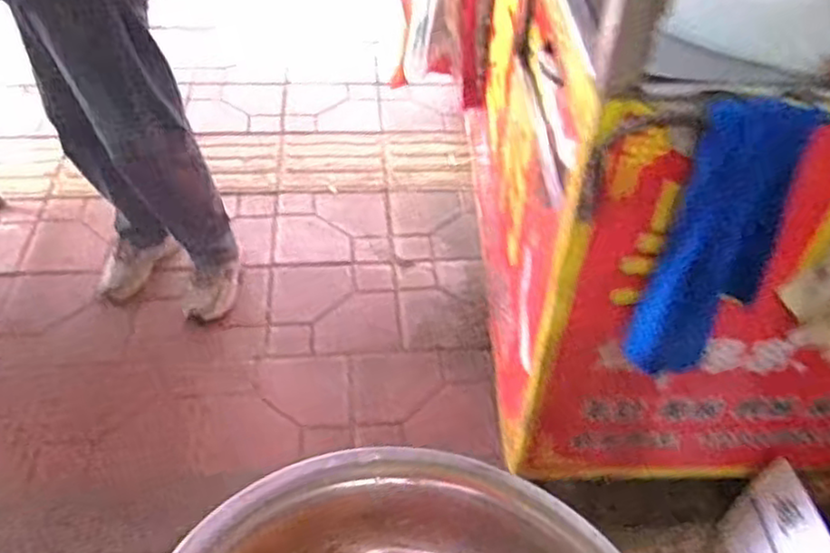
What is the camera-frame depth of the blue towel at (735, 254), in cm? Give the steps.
Opposite edges: (770, 98), (666, 376)
True span parallel to the image plane ≈ 34.5 cm
Span in pixels = √((770 − 666)² + (376 − 98)²) = 297 px
Focal length ≈ 710 px
Depth = focal length × true span ÷ span in pixels = 710 × 34.5 ÷ 297 = 82.5 cm
